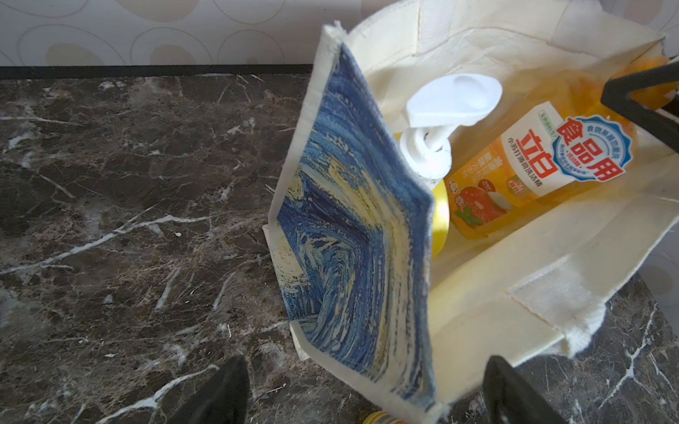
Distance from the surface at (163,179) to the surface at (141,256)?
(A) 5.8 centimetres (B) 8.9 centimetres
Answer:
B
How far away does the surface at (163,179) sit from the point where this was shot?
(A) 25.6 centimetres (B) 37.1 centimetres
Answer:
B
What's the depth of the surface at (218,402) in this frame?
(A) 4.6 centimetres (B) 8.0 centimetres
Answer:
B
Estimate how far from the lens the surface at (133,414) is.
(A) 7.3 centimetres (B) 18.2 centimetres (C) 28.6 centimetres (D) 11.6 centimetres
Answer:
C
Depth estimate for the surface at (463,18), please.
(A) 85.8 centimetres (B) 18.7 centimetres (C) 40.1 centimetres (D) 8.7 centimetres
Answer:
B
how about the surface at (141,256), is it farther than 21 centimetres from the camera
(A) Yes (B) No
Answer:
A
